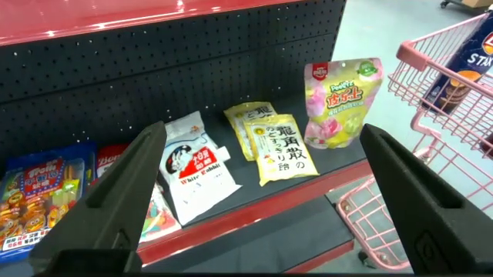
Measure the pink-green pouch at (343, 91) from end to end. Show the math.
True size ~ 20.3 cm
Edges: (343, 60), (343, 147)
Apparent size = 147 - 60 = 87 px
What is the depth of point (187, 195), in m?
0.490
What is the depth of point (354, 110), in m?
0.556
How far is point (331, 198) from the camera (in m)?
0.997
